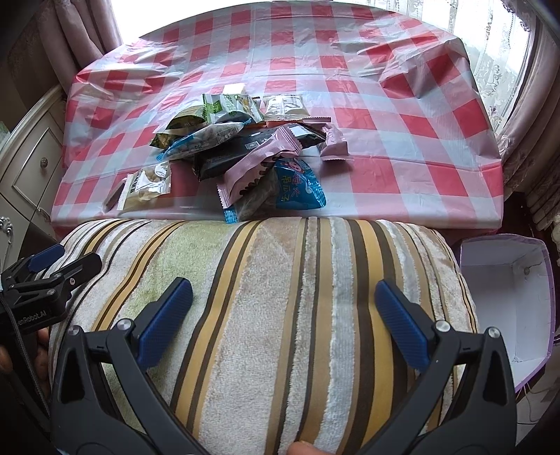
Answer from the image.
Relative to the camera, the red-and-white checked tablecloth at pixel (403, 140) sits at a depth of 25.2 cm.
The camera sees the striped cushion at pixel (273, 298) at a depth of 10.3 cm.
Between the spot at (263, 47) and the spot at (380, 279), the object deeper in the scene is the spot at (263, 47).
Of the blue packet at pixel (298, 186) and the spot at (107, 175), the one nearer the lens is the blue packet at pixel (298, 186).
